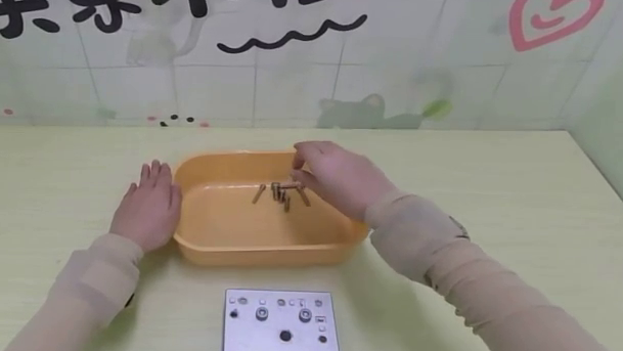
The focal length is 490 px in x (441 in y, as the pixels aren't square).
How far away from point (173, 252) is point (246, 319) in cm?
14.6

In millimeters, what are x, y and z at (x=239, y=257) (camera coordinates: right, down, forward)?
(-89, 108, 607)

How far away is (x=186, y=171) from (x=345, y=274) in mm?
250

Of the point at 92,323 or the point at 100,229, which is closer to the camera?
the point at 92,323

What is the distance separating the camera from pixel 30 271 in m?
0.557

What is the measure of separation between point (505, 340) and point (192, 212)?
0.381m

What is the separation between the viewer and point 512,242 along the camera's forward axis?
2.249ft

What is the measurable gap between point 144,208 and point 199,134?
246 mm

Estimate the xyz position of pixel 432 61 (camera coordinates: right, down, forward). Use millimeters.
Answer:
(169, -179, 716)

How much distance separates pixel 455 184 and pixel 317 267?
0.835 ft

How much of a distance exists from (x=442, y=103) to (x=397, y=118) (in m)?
0.070

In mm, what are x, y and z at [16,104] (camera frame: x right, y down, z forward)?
(-461, -118, 696)

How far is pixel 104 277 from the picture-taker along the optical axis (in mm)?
456

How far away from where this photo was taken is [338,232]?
66.1 cm

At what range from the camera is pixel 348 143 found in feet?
2.667

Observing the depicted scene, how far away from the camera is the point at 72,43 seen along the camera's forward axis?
0.605 metres

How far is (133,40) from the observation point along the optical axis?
61.9cm

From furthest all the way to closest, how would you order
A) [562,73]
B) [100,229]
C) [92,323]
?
1. [562,73]
2. [100,229]
3. [92,323]

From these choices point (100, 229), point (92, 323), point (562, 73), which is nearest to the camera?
point (92, 323)

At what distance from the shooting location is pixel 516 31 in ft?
2.269

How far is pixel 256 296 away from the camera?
21.87 inches
